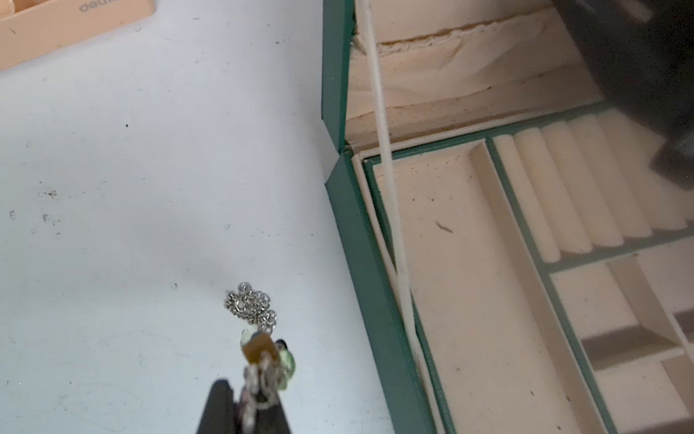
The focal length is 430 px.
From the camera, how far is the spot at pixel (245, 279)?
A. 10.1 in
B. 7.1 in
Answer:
A
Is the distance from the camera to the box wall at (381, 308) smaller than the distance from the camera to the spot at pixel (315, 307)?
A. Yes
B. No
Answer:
A
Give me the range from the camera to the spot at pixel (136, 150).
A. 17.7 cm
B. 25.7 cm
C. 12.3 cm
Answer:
B
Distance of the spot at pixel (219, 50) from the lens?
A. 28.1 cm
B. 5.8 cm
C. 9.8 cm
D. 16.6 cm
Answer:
A
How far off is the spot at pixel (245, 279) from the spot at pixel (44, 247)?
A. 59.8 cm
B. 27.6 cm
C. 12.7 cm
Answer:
C
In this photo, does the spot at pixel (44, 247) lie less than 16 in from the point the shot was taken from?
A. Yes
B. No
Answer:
A
